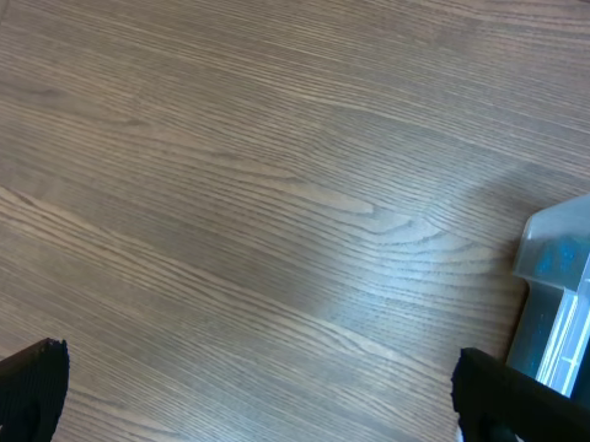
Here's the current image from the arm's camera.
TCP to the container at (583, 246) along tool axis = 162 millimeters
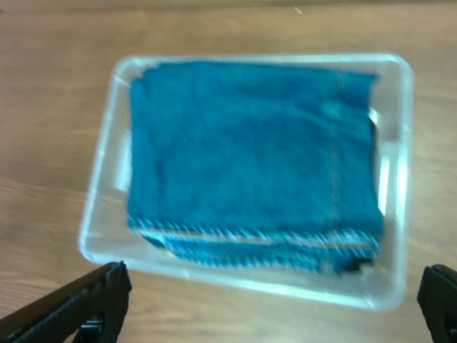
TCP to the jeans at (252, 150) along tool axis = 281 millimeters
